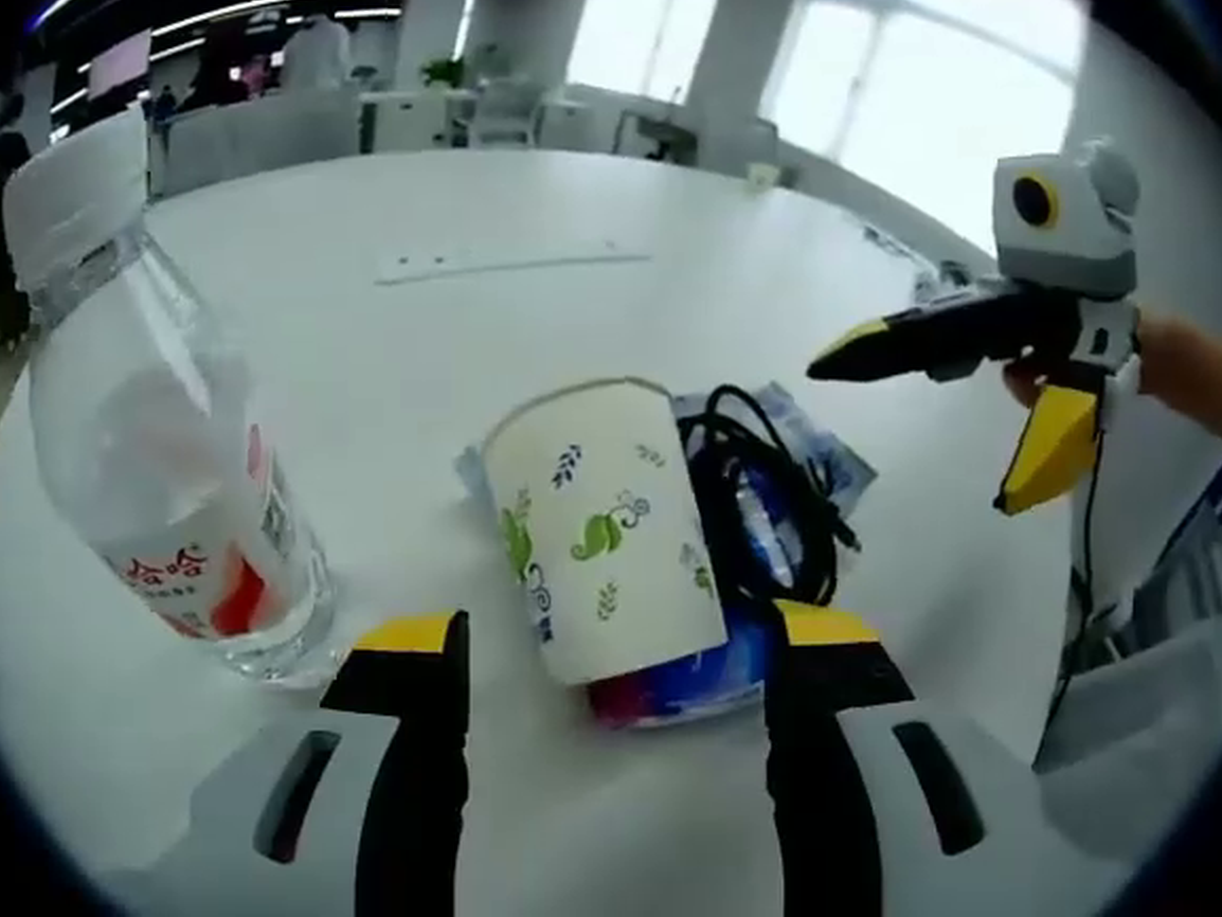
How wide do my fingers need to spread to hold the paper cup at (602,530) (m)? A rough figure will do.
0.05 m
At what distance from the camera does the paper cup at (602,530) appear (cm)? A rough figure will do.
11 cm
